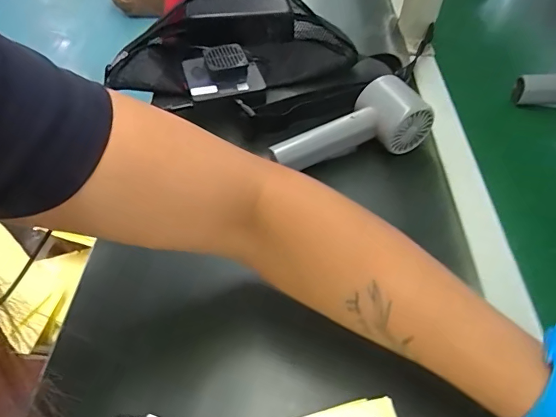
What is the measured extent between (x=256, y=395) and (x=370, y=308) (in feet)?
0.473

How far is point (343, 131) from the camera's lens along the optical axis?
403mm

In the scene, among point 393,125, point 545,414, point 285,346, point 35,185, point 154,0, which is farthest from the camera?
point 154,0

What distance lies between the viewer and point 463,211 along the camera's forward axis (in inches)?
15.13

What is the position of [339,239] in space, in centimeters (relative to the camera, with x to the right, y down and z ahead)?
(3.3, 1.7, 23.3)

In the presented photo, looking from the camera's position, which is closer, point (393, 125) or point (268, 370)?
point (268, 370)

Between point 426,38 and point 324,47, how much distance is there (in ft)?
0.476

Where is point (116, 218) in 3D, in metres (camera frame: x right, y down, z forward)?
(-0.076, 0.004, 0.207)

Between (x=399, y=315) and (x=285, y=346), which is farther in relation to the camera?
(x=285, y=346)

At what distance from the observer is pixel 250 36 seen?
546 millimetres

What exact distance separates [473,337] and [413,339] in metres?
0.029

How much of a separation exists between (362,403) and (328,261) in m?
0.098

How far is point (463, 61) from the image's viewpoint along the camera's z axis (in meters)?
1.094

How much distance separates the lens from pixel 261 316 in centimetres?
33.7

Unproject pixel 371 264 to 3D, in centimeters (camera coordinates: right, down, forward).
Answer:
(5.0, 3.0, 23.0)

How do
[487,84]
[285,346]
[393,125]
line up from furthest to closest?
[487,84] → [393,125] → [285,346]

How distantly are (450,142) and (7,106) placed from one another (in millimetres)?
391

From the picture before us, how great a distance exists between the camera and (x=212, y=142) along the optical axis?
24.5cm

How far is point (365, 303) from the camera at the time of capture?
0.755ft

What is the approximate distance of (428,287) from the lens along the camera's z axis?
223 mm

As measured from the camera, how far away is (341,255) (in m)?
0.231

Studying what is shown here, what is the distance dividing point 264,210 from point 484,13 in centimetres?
94.5
